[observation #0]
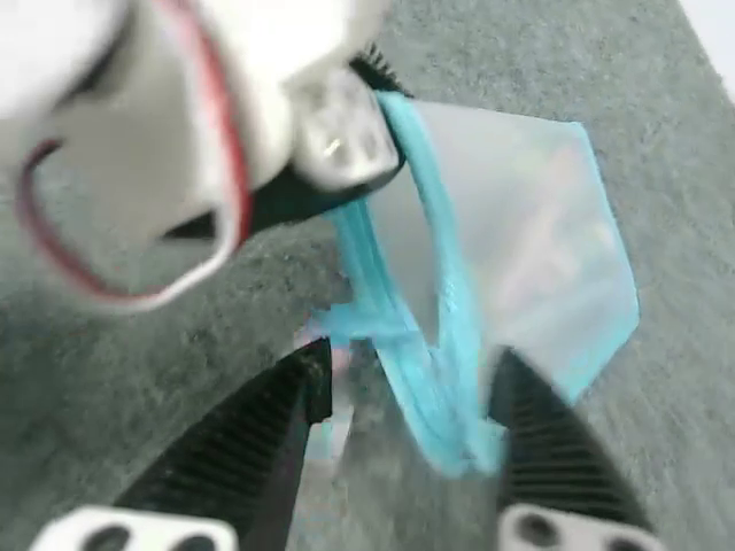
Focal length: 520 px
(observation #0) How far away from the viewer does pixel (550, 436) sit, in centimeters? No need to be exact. 10
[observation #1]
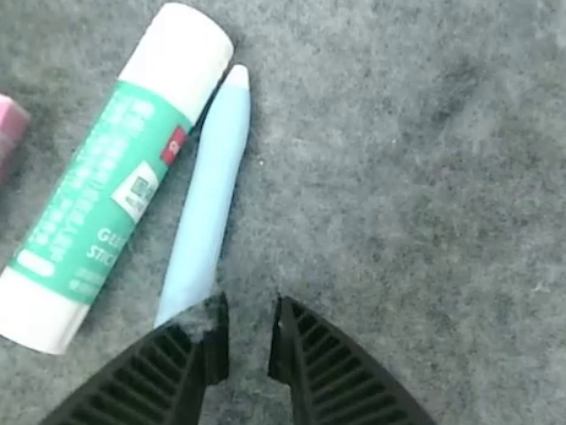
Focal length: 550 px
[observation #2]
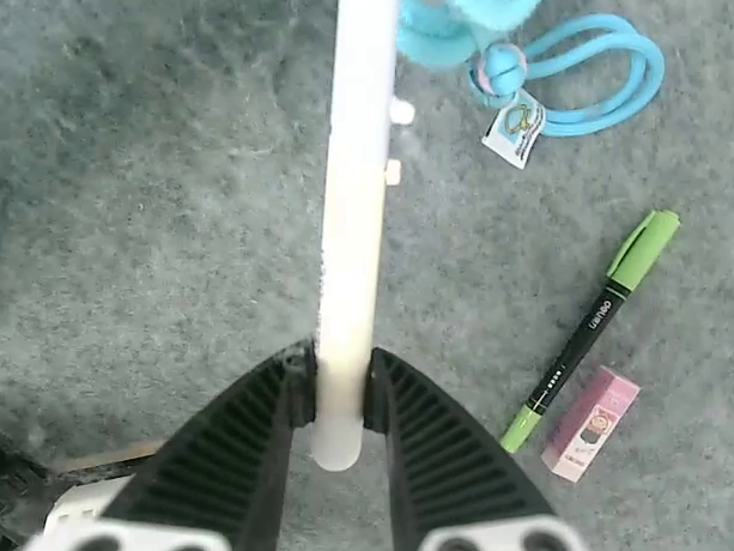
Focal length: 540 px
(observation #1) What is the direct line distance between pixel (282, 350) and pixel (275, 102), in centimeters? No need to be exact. 6
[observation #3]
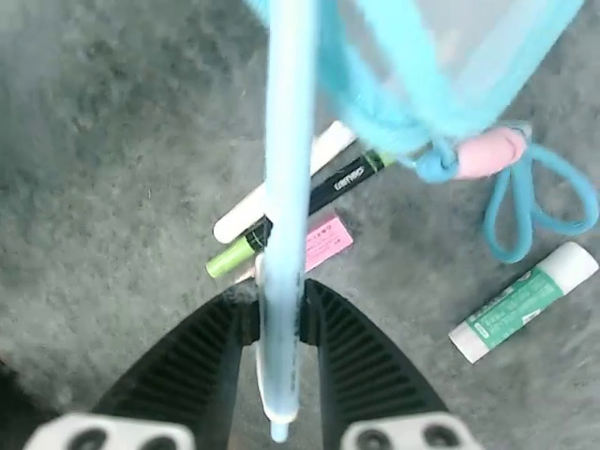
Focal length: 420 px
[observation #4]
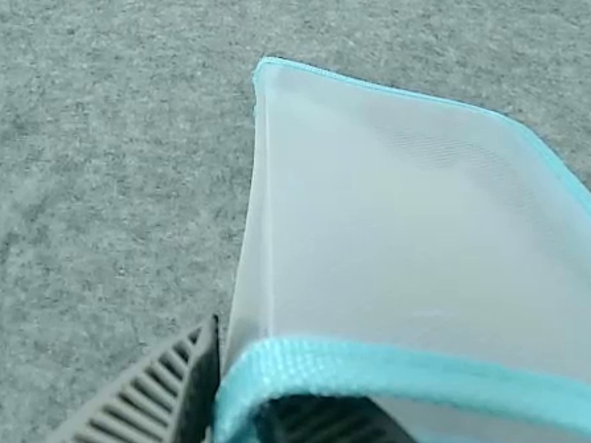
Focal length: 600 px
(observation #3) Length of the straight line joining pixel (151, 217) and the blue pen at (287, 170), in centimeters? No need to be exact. 13
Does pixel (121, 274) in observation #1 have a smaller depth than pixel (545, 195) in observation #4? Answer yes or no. yes
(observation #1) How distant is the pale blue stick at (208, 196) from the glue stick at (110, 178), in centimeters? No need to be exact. 2
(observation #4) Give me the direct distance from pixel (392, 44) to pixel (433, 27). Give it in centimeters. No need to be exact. 3
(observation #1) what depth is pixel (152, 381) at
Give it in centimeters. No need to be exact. 10
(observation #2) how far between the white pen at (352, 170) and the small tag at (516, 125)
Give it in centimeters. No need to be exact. 15
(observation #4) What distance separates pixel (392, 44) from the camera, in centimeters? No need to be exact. 32
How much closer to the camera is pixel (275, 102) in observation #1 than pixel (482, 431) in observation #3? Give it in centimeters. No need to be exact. 11
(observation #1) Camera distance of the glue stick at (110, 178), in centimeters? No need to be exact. 12
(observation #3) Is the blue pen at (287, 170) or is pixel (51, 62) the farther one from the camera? pixel (51, 62)
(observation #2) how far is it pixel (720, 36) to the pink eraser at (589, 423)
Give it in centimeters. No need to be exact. 19
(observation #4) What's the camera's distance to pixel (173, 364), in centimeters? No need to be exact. 11
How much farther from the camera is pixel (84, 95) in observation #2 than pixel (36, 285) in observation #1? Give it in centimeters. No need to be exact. 11
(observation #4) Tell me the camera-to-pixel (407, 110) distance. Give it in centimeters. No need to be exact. 28
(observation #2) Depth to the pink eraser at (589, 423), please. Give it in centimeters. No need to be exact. 27
